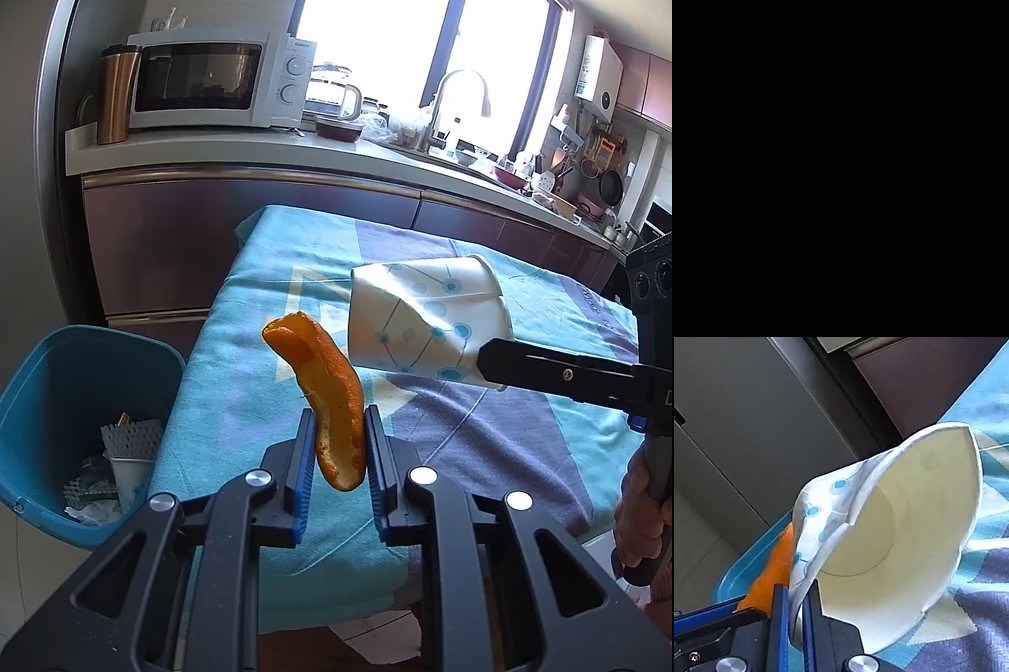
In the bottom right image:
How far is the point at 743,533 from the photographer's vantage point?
51.33 inches

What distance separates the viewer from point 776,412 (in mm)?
741

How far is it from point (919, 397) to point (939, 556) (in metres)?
0.563

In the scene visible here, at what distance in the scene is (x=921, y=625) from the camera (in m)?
0.178

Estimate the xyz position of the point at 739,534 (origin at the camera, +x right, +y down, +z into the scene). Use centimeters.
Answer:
(-37.4, 11.2, 133.9)

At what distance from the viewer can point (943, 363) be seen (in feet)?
1.918

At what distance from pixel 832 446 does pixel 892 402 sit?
0.150 metres

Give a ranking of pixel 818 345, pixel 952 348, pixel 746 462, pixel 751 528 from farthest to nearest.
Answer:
1. pixel 751 528
2. pixel 746 462
3. pixel 818 345
4. pixel 952 348

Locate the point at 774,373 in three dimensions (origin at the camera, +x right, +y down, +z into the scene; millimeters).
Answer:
(-120, -246, 662)

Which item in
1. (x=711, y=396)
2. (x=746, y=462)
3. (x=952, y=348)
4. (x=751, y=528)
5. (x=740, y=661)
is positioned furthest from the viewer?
(x=751, y=528)

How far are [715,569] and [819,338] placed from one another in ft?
3.639

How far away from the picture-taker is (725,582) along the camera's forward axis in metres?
0.457

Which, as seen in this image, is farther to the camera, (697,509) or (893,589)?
(697,509)

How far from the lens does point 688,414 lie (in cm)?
90.6

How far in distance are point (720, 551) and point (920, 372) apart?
1.165 meters

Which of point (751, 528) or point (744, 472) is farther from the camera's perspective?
point (751, 528)

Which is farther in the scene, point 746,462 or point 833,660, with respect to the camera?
point 746,462

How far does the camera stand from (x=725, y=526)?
1.353m

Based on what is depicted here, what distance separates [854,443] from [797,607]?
2.144ft

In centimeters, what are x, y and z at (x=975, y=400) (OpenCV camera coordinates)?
(11.9, -9.0, 30.5)

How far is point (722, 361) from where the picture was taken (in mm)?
700

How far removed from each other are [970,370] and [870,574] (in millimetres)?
517

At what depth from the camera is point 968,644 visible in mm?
154
